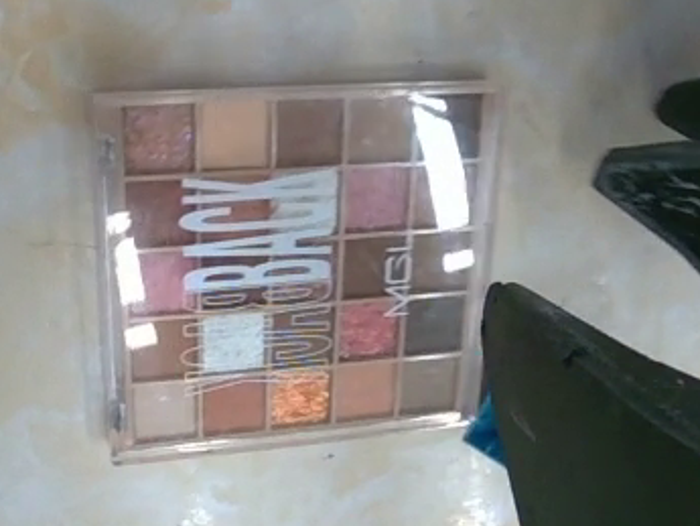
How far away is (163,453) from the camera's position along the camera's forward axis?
9.89 inches

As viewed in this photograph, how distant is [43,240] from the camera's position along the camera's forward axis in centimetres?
21.7

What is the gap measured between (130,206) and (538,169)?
0.115m

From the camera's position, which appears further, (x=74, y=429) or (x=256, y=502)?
(x=256, y=502)

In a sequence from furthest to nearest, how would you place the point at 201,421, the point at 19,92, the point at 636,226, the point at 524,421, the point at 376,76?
the point at 636,226, the point at 201,421, the point at 376,76, the point at 19,92, the point at 524,421

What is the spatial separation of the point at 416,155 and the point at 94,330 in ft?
0.326

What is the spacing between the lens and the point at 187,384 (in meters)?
0.245

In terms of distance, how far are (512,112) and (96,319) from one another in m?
0.127

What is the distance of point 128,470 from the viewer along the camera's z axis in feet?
0.819

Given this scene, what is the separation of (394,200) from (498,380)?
0.350ft

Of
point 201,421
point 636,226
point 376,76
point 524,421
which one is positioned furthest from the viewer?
point 636,226

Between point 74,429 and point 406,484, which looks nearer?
point 74,429

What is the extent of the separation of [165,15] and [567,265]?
140 mm

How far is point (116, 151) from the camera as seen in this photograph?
0.704ft

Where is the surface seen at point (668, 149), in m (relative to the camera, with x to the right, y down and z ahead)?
(0.077, -0.028, 0.224)

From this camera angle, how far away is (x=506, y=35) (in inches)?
9.36

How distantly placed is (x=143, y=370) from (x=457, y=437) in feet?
0.334

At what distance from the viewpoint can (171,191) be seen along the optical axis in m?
0.223

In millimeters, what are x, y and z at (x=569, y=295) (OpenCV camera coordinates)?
(64, 9, 276)

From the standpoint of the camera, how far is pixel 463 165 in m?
0.248

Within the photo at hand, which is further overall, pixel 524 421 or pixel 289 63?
pixel 289 63

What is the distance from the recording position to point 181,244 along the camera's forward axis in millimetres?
229

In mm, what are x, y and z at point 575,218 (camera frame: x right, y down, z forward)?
(64, -14, 266)
